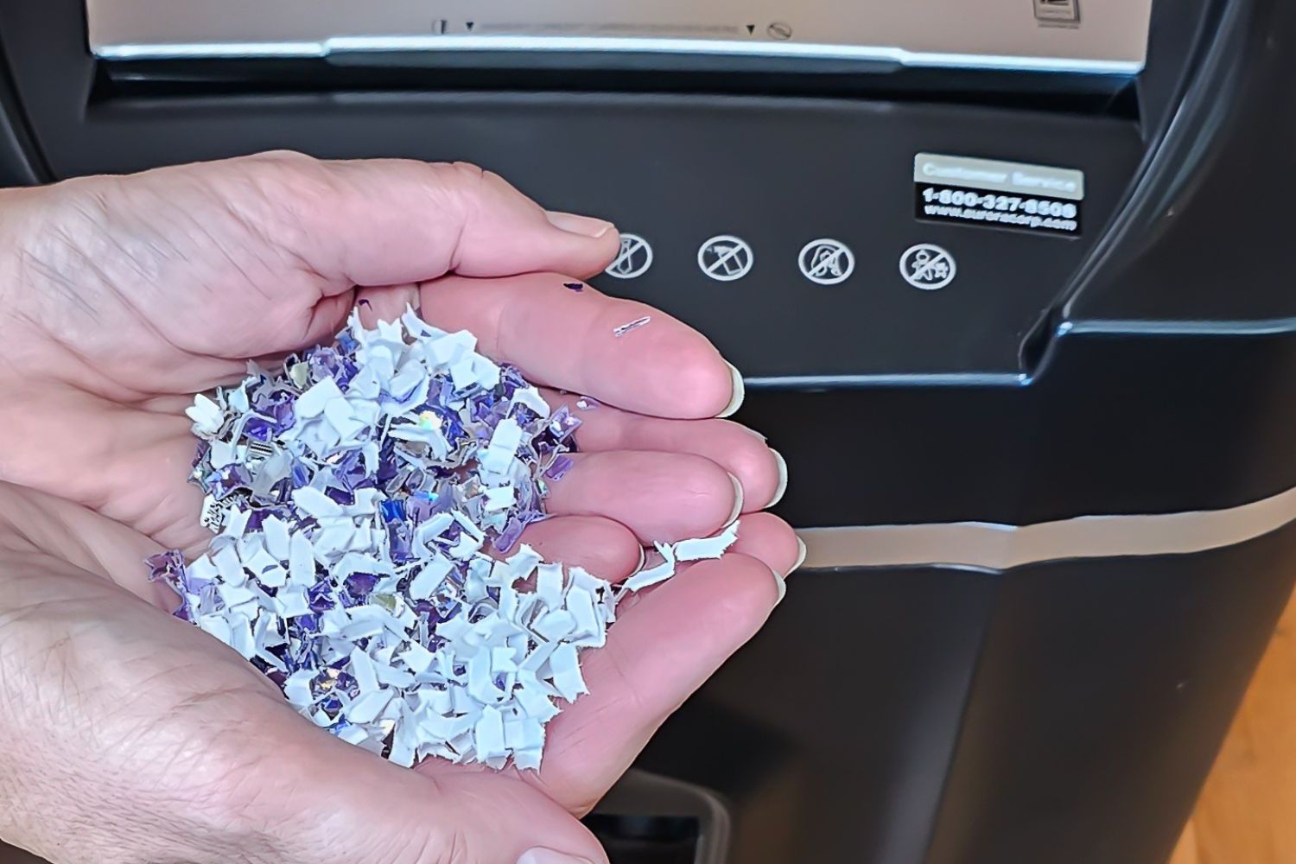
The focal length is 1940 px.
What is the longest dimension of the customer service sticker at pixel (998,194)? 4.2 centimeters.
